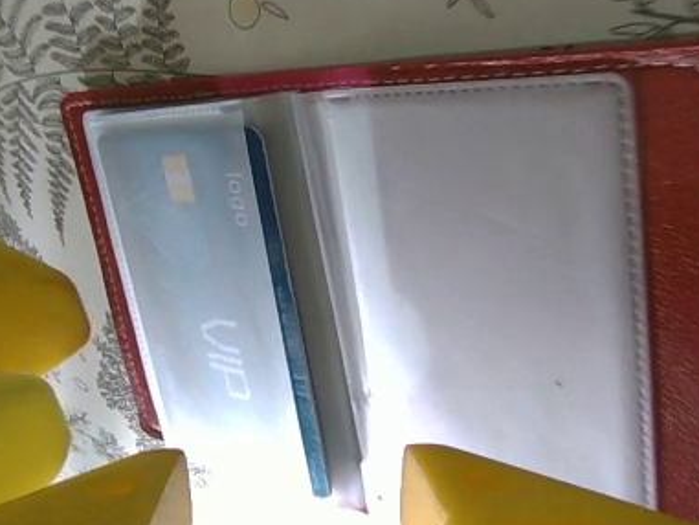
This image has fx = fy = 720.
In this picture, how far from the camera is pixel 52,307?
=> About 5.3 in.
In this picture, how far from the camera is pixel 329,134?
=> About 5.2 in.
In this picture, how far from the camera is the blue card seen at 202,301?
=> About 6.5 in.
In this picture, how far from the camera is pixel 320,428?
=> About 6.3 in.
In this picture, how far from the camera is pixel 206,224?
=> About 6.1 in.
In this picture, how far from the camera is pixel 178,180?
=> About 6.1 in.
